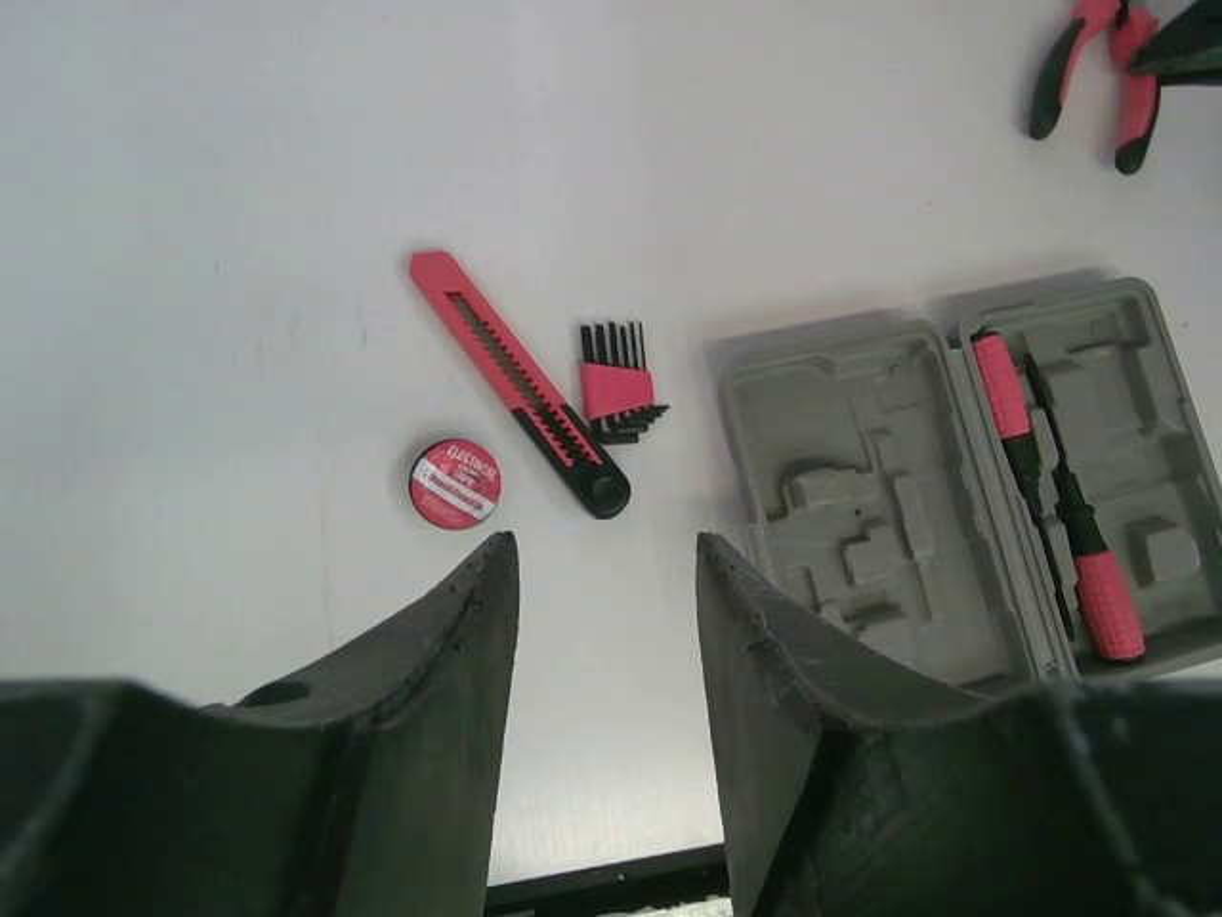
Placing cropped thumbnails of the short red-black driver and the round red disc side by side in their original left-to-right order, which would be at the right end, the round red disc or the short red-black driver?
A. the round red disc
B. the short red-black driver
B
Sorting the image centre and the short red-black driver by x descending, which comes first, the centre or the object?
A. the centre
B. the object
B
